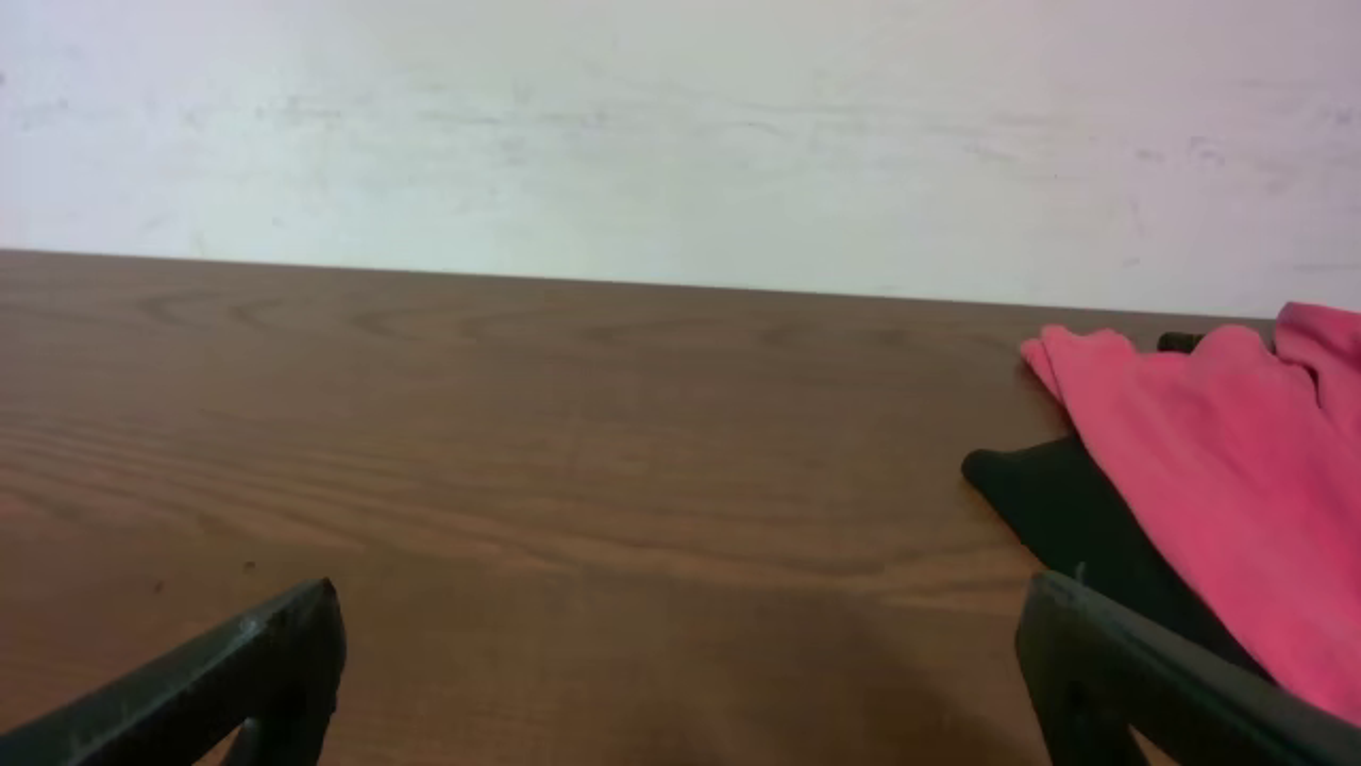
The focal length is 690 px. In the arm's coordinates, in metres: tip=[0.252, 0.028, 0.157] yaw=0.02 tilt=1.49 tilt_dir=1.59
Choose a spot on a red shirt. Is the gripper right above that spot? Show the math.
Red shirt: at (1232, 460)
Where the gripper would land: below the image
Error right in the image ≈ 0.303 m
Error up in the image ≈ 0.245 m
Image right, in the arm's axes = (cos(yaw), sin(yaw)) = (cos(0.02), sin(0.02)) = (1.000, 0.020)
Image up, in the arm's axes = (-sin(yaw), cos(yaw)) = (-0.020, 1.000)
Move = error right * image right + error up * image up = 0.303 * (1.000, 0.020) + 0.245 * (-0.020, 1.000) = (0.298, 0.251) m
New position = tip + move = (0.252, 0.028) + (0.298, 0.251) = (0.550, 0.279) m
Distance to move = sqrt(0.298^2 + 0.251^2) = 0.390 m
Lined up (within 0.02 m)? 0.390 >= 0.02, so no
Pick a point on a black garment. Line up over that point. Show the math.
Black garment: at (1074, 522)
Where the gripper would land: below the image
Error right in the image ≈ 0.197 m
Error up in the image ≈ 0.203 m
Image right, in the arm's axes = (cos(yaw), sin(yaw)) = (cos(0.02), sin(0.02)) = (1.000, 0.020)
Image up, in the arm's axes = (-sin(yaw), cos(yaw)) = (-0.020, 1.000)
Move = error right * image right + error up * image up = 0.197 * (1.000, 0.020) + 0.203 * (-0.020, 1.000) = (0.193, 0.207) m
New position = tip + move = (0.252, 0.028) + (0.193, 0.207) = (0.445, 0.235) m
Distance to move = sqrt(0.193^2 + 0.207^2) = 0.283 m
Already lined up (within 0.02 m)? 0.283 >= 0.02, so no
